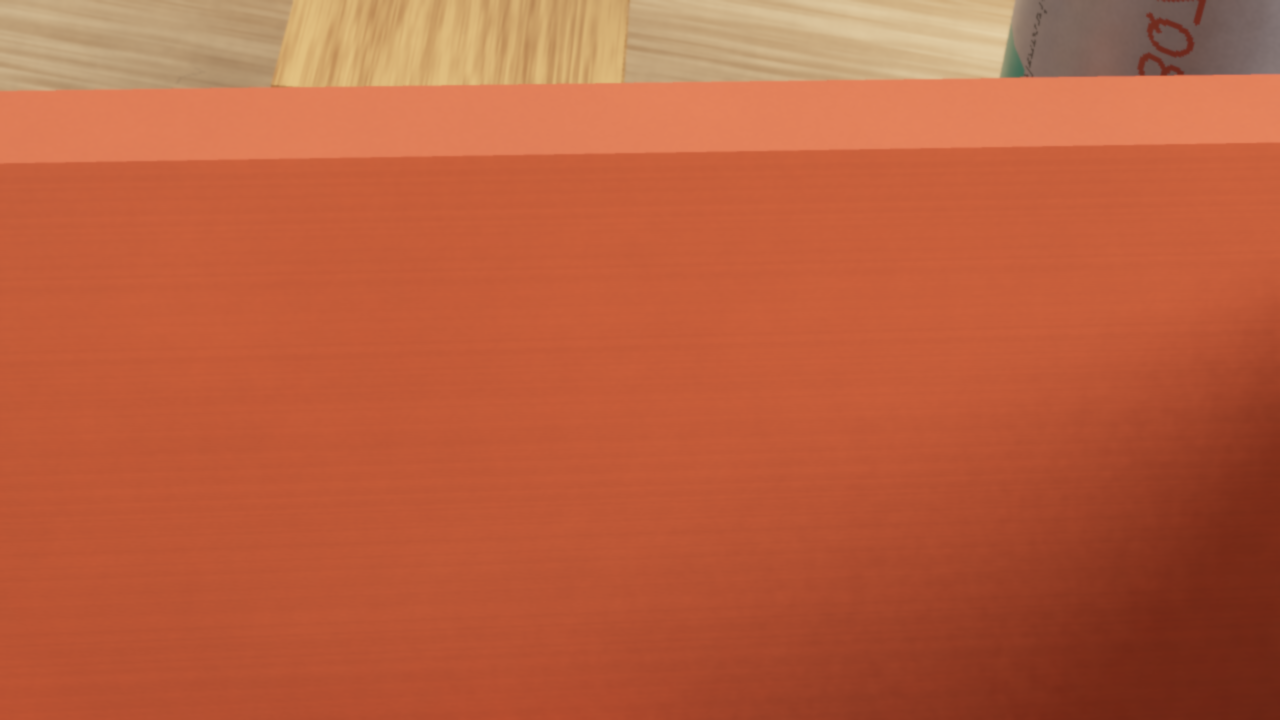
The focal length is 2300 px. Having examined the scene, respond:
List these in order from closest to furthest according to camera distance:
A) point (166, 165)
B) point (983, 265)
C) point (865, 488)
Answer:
1. point (166, 165)
2. point (983, 265)
3. point (865, 488)

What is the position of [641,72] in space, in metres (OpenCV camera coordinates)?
(0.000, -0.059, 0.474)

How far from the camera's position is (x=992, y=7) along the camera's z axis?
49.8 centimetres

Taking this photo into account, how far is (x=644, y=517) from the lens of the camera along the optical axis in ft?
0.998

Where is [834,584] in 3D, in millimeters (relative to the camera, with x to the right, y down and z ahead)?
(27, 31, 317)

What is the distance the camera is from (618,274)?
0.274m

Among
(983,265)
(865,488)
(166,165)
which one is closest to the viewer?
(166,165)

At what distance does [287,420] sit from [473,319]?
0.028 m

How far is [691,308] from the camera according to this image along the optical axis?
0.279m

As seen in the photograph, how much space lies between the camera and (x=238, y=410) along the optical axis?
0.929ft

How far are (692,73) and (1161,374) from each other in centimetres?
19.8

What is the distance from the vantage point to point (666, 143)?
26.3 cm

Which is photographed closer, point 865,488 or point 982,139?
point 982,139

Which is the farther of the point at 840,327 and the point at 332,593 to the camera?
the point at 332,593

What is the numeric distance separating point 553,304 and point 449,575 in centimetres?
5.0

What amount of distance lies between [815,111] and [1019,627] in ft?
0.313

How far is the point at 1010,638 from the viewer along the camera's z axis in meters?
0.330

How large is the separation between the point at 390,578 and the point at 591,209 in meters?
0.068

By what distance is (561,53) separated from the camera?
1.253 ft

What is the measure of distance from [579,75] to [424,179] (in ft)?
0.396

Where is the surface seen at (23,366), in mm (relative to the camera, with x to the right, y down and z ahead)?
(-74, 1, 275)

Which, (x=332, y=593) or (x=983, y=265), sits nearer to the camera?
(x=983, y=265)

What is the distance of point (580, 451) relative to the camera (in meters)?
0.294
